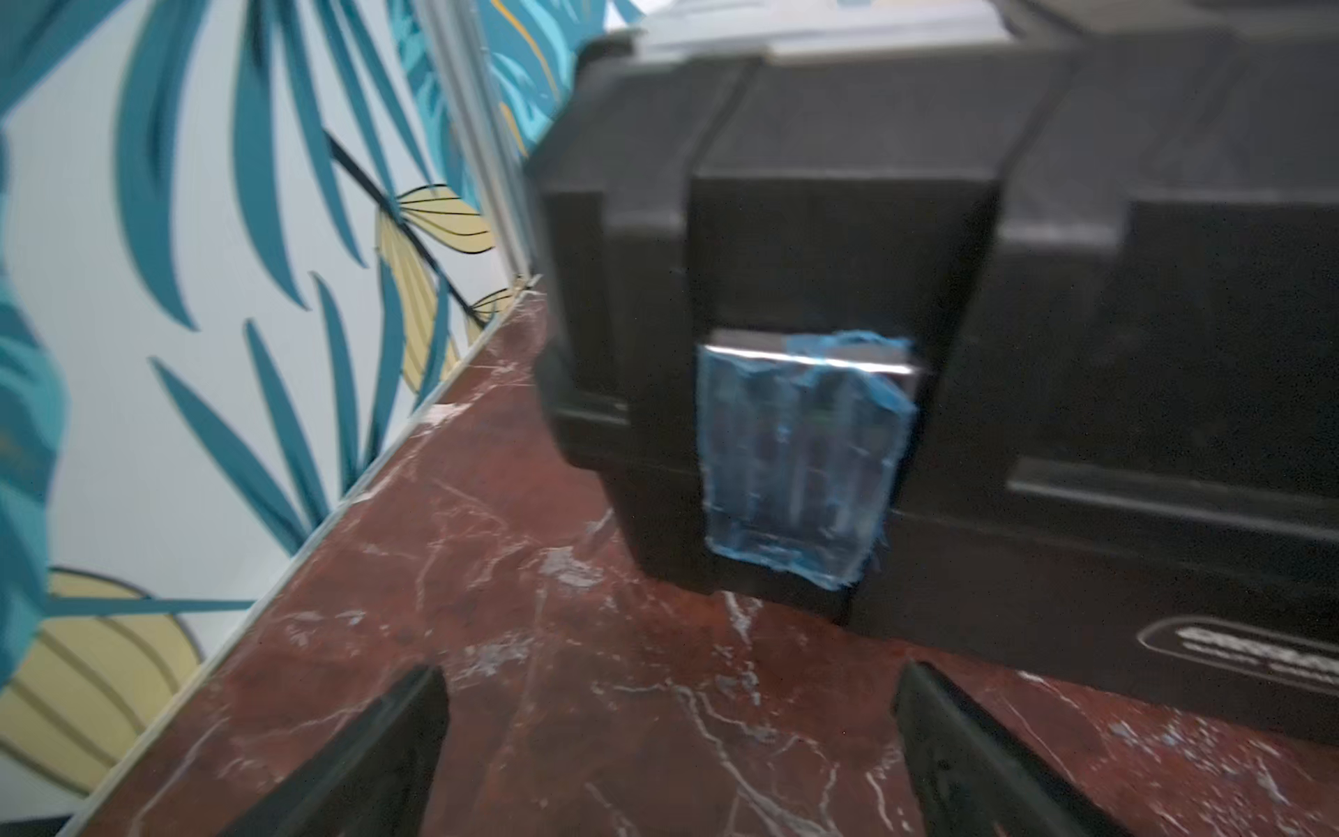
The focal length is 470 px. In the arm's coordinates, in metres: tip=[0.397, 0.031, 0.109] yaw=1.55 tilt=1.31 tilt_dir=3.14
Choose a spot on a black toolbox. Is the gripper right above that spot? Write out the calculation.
Black toolbox: pixel (1062, 201)
Where the gripper would land: (685, 801)
Gap right in the image: about 0.065 m
Gap up in the image: about 0.038 m
Image right, in the arm's axes = (cos(yaw), sin(yaw)) = (cos(1.55), sin(1.55)) = (0.021, 1.000)
Image up, in the arm's axes = (-sin(yaw), cos(yaw)) = (-1.000, 0.021)
Move = gap right * image right + gap up * image up = 0.065 * (0.021, 1.000) + 0.038 * (-1.000, 0.021) = (-0.037, 0.066) m
New position = tip + move = (0.397, 0.031) + (-0.037, 0.066) = (0.360, 0.097) m
Distance to move = sqrt((-0.037)^2 + 0.066^2) = 0.076 m
Lined up (within 0.02 m)? 0.076 >= 0.02, so no
